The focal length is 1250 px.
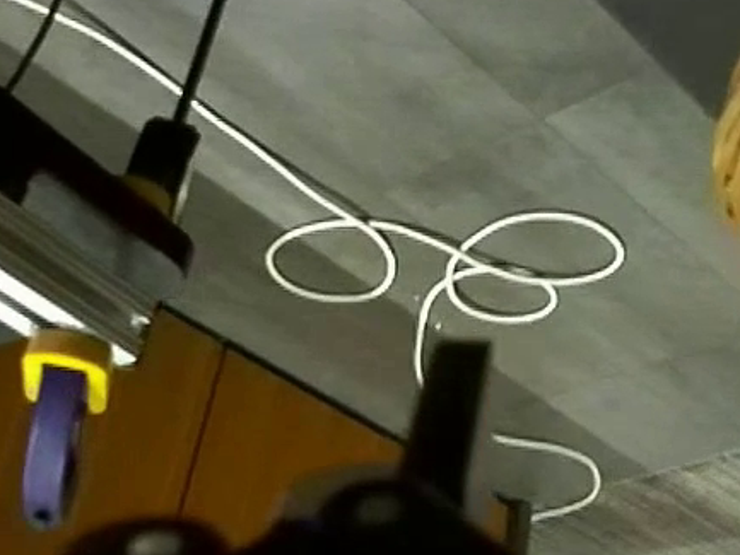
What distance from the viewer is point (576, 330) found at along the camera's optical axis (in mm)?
2062

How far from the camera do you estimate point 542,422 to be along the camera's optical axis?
2352 mm

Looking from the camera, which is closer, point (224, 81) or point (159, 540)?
point (159, 540)

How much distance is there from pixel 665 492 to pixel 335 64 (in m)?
1.32

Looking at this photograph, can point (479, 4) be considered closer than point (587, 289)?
Yes

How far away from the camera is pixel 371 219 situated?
74.47 inches

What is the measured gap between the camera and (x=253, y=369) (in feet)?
7.66

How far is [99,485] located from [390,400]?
0.55 metres

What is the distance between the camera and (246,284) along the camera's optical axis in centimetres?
208.7

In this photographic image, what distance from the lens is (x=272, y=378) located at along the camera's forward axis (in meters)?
2.36

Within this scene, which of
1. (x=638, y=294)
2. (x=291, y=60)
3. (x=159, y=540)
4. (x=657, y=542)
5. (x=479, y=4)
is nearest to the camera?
(x=159, y=540)

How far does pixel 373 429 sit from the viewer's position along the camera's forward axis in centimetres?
248.6

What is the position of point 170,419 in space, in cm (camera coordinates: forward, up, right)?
(218.1, -23.5, -32.2)

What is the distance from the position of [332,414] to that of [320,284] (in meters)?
0.46

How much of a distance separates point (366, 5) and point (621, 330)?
2.549ft

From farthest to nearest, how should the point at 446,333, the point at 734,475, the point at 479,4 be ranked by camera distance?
the point at 734,475, the point at 446,333, the point at 479,4

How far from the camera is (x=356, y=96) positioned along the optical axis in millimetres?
1671

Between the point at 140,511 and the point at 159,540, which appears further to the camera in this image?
the point at 140,511

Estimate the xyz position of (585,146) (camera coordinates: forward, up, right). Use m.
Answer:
(1.675, 0.179, 0.290)

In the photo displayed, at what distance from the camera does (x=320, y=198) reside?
1.87m

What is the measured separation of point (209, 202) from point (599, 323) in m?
0.64

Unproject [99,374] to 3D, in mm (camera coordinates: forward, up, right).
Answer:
(472, -35, -94)

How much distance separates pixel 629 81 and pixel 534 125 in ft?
0.51
